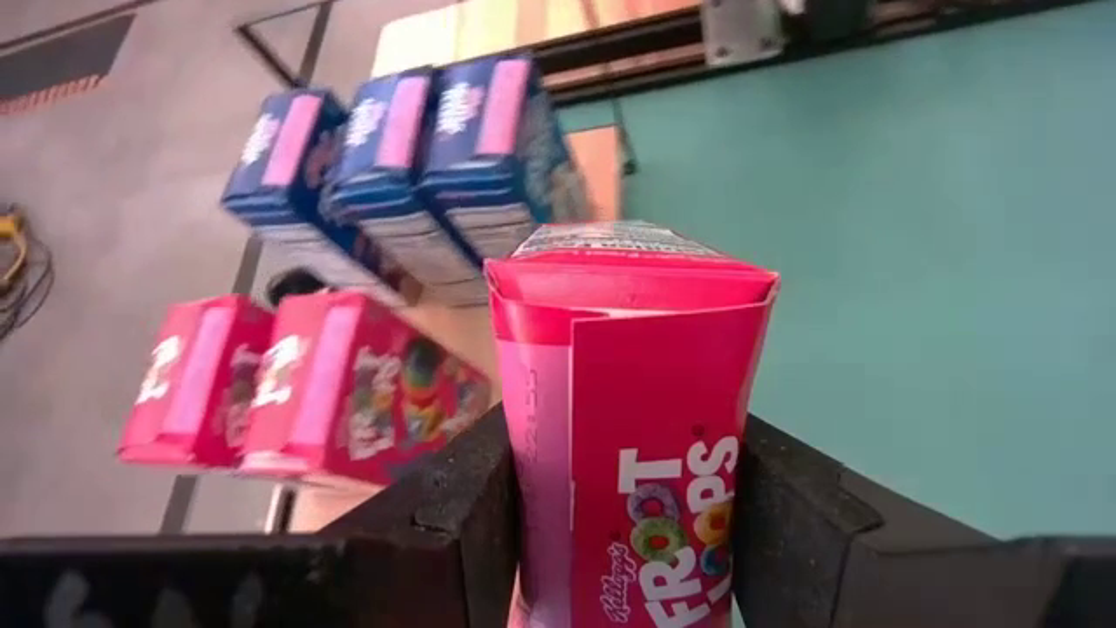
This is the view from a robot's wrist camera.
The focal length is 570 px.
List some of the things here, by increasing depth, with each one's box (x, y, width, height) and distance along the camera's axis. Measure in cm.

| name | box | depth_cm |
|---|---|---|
| blue cereal box | [420, 56, 169, 202] | 23.0 |
| blue cereal box | [323, 68, 164, 237] | 24.6 |
| blue cereal box | [221, 89, 191, 216] | 26.7 |
| coiled black cable | [0, 225, 54, 119] | 203.5 |

